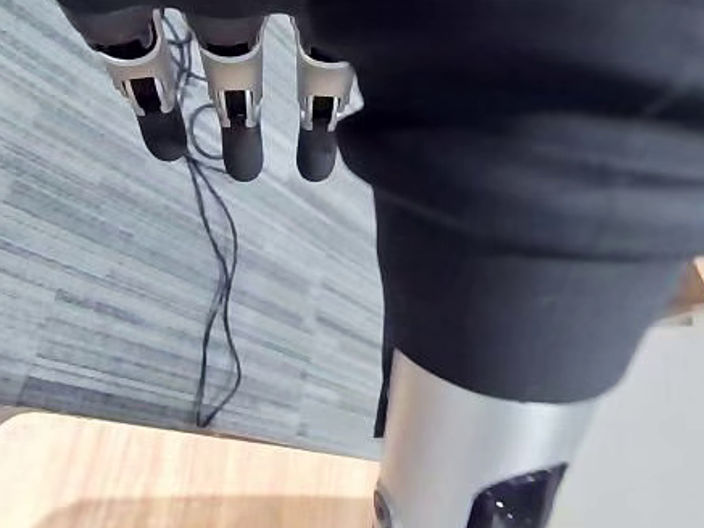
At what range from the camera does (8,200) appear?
53.4 centimetres

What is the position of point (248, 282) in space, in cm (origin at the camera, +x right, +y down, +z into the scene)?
(-16.8, 3.0, 78.7)

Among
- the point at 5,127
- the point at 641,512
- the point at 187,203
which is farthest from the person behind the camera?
the point at 641,512

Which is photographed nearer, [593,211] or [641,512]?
[593,211]

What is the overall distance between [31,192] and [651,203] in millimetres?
645

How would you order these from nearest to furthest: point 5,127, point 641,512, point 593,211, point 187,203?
point 593,211 → point 5,127 → point 187,203 → point 641,512

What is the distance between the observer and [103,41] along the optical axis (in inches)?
4.86

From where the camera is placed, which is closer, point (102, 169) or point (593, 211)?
point (593, 211)

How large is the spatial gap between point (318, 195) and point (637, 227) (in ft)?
2.862

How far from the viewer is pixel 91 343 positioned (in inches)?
23.23

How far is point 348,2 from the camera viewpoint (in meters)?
0.055

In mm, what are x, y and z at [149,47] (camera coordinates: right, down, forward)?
(-57, -61, 133)

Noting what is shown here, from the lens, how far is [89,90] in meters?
0.614

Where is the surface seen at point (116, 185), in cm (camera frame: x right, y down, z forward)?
(-31.2, -10.4, 63.3)

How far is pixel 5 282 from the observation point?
1.724 ft

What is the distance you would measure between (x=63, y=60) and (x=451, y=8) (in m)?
0.697

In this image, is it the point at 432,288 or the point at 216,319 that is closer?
the point at 432,288

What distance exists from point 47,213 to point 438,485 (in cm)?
62.2

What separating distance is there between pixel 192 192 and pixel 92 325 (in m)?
0.239

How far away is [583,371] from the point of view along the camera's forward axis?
0.220 feet

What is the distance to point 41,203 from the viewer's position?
55.9 centimetres

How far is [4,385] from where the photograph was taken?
0.517 m

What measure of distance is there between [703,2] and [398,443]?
0.067m
